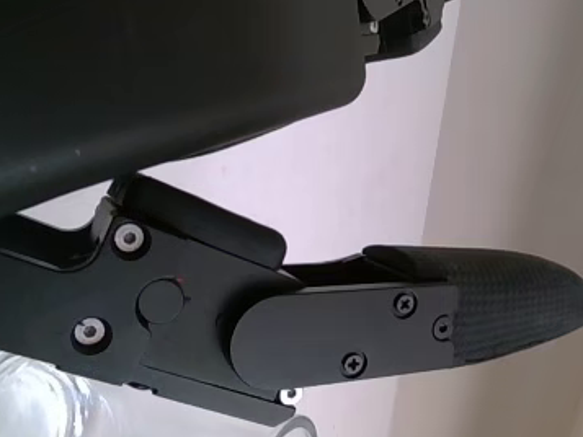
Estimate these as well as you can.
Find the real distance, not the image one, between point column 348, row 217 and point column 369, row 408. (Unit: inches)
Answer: The distance is about 9.0 inches.
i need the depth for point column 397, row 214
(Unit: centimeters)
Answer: Looks like 46.8 centimeters.
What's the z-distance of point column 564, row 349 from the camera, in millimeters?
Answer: It's roughly 533 millimeters from the lens.
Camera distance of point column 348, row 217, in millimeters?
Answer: That's 403 millimeters.
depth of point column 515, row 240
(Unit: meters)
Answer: About 0.505 meters from the camera.
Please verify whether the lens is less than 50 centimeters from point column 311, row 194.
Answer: yes
